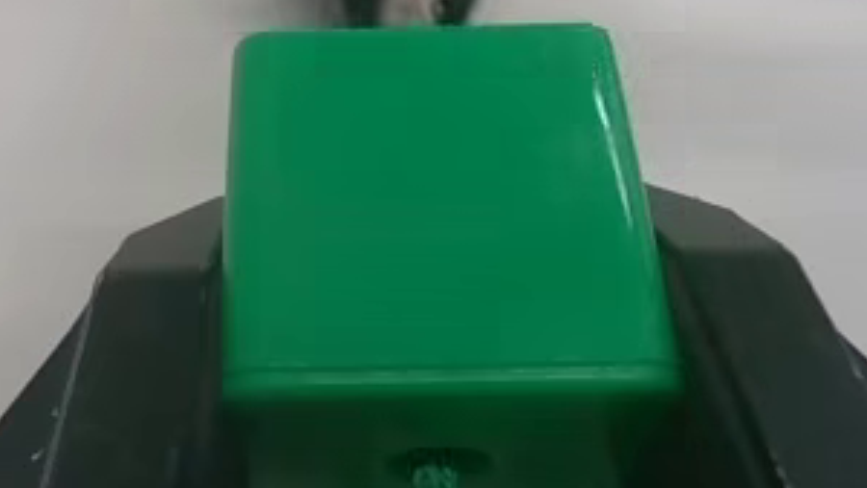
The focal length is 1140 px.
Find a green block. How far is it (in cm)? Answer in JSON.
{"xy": [440, 238], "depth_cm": 7.4}
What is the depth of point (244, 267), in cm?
7.3
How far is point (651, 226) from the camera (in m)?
0.078
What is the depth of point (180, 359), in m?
0.065
